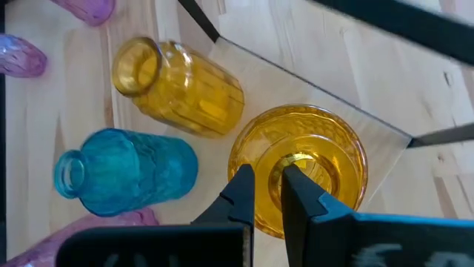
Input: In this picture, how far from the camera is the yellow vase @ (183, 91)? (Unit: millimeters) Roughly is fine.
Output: 153 mm
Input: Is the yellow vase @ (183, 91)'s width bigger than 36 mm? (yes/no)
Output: yes
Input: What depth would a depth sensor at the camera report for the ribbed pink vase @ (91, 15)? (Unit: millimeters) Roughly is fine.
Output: 343 mm
